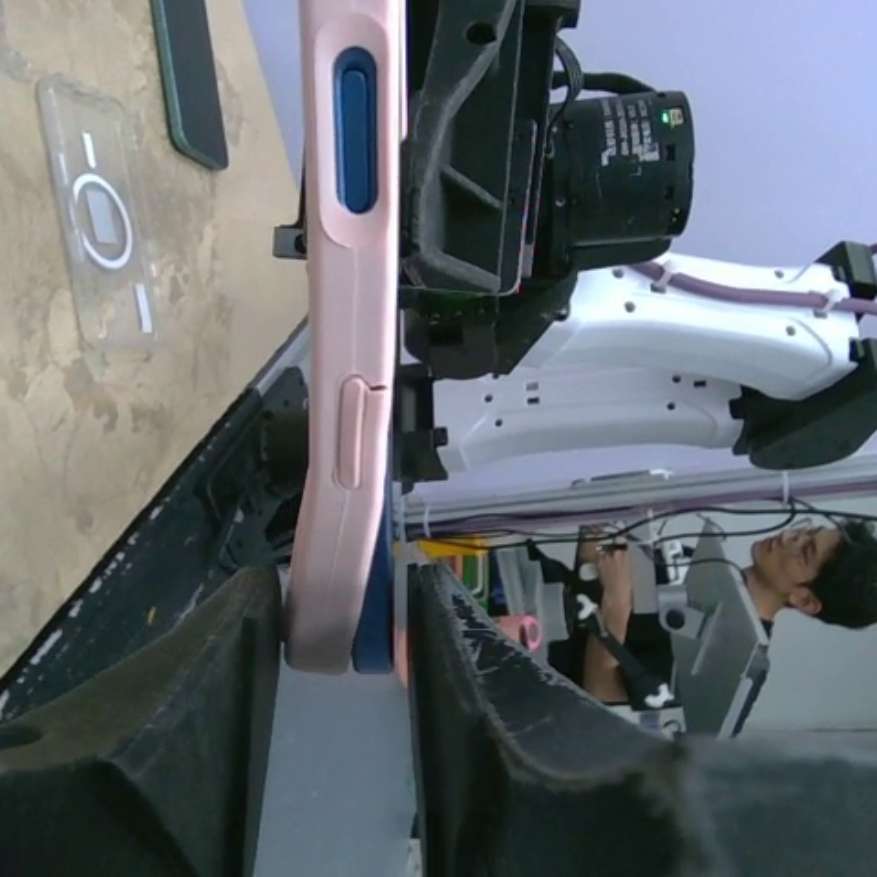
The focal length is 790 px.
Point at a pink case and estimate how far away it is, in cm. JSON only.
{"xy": [351, 238], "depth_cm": 10.9}
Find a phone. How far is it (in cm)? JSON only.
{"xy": [196, 117], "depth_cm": 56.4}
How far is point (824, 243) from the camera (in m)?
0.708
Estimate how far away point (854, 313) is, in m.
0.425
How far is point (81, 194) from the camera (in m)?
0.444
